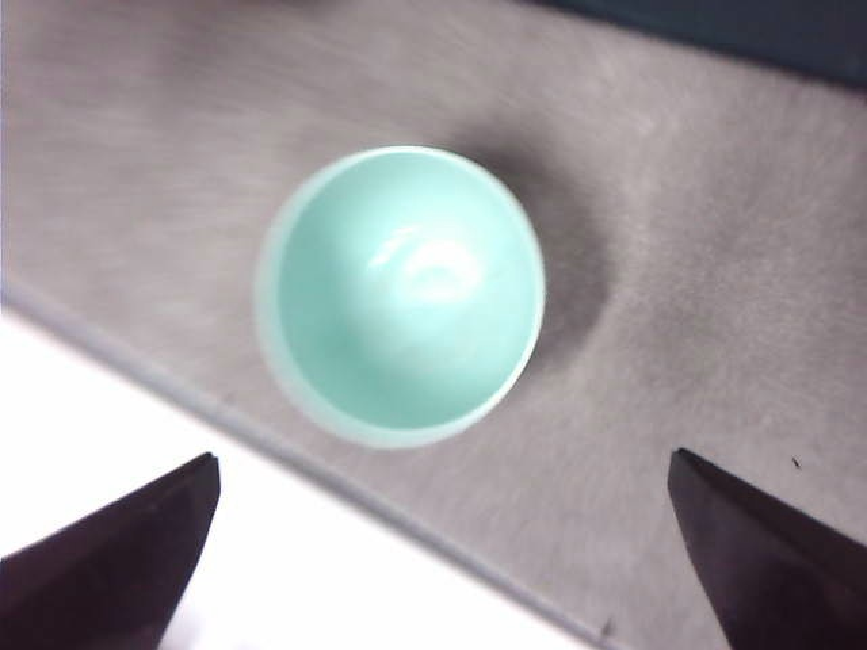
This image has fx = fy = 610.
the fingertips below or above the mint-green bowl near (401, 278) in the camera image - below
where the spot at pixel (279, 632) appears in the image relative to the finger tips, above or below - below
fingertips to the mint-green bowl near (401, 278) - 7.4 inches
